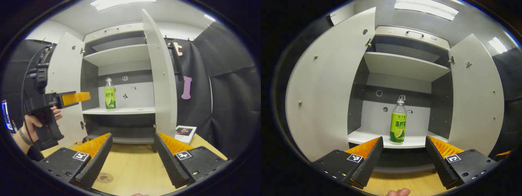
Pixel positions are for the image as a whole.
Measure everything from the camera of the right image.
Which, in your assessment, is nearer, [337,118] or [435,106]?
[337,118]

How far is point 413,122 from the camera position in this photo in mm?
559

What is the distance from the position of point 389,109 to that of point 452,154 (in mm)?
502

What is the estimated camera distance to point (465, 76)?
0.252 m

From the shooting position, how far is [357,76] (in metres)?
0.368

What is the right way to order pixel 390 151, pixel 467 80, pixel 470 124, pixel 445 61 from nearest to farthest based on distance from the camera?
pixel 470 124, pixel 467 80, pixel 445 61, pixel 390 151

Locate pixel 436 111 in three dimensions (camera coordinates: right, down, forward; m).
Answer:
(0.282, 0.098, 0.491)

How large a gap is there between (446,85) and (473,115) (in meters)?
0.261

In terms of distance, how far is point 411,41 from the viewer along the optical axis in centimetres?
38.8

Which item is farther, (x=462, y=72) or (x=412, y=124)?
(x=412, y=124)

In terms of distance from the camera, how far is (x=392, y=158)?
0.407m

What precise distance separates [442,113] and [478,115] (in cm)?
25.6

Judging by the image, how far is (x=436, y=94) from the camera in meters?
0.511

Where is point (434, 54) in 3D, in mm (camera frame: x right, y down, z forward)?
(262, -325, 449)

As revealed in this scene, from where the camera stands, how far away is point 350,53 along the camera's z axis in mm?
214

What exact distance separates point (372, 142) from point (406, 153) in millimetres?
501

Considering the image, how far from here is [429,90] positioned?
586 mm
